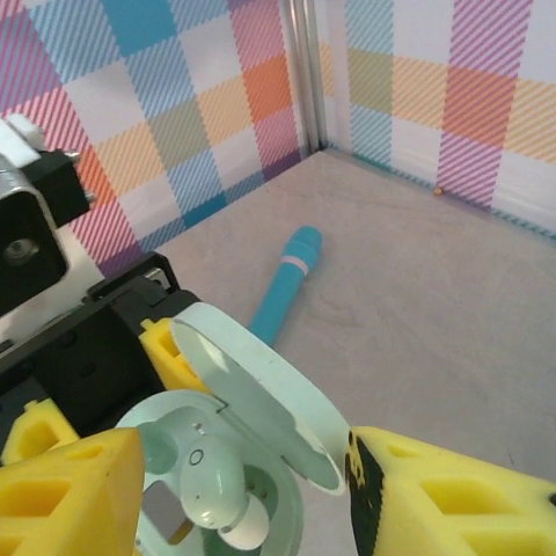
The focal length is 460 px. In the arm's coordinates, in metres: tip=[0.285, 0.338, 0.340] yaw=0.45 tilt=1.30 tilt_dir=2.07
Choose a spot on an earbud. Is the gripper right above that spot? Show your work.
Earbud: pixel (213, 481)
Where the gripper would land: (264, 502)
Error right in the image ≈ -0.011 m
Error up in the image ≈ 0.002 m
Image right, in the arm's axes = (cos(yaw), sin(yaw)) = (cos(0.45), sin(0.45)) = (0.900, 0.435)
Image up, in the arm's axes = (-sin(yaw), cos(yaw)) = (-0.435, 0.900)
Move = error right * image right + error up * image up = -0.011 * (0.900, 0.435) + 0.002 * (-0.435, 0.900) = (-0.011, -0.003) m
Target = tip + move = (0.285, 0.338) + (-0.011, -0.003) = (0.274, 0.335) m
Length of the move = sqrt((-0.011)^2 + (-0.003)^2) = 0.011 m
Lined up (within 0.02 m)? 0.011 < 0.02, so yes
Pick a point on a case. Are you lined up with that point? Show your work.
Case: pixel (173, 463)
Where the gripper would land: (264, 502)
Error right in the image ≈ -0.024 m
Error up in the image ≈ 0.012 m
Image right, in the arm's axes = (cos(yaw), sin(yaw)) = (cos(0.45), sin(0.45)) = (0.900, 0.435)
Image up, in the arm's axes = (-sin(yaw), cos(yaw)) = (-0.435, 0.900)
Move = error right * image right + error up * image up = -0.024 * (0.900, 0.435) + 0.012 * (-0.435, 0.900) = (-0.027, 0.000) m
Target = tip + move = (0.285, 0.338) + (-0.027, 0.000) = (0.258, 0.338) m
Length of the move = sqrt((-0.027)^2 + 0.000^2) = 0.027 m
Lined up (within 0.02 m)? 0.027 >= 0.02, so no
